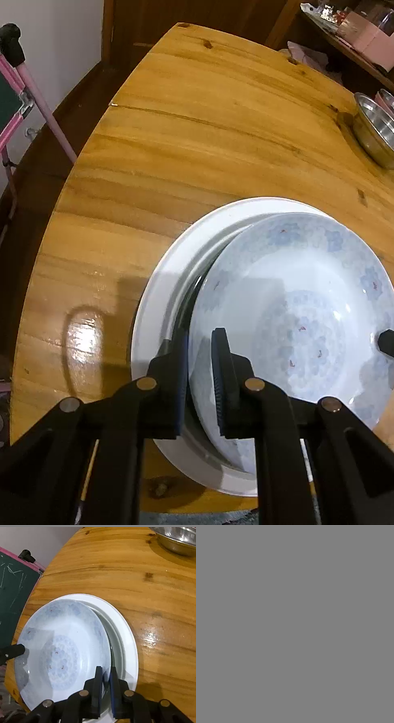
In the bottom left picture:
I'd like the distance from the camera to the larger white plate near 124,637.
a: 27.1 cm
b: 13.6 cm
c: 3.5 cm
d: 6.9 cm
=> b
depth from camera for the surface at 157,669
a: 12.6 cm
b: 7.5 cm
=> a
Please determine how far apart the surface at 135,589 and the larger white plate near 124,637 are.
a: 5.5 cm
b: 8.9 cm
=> b
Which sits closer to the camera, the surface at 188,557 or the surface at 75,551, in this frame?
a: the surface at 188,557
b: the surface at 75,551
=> a
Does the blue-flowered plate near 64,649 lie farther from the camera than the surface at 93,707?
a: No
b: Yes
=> b
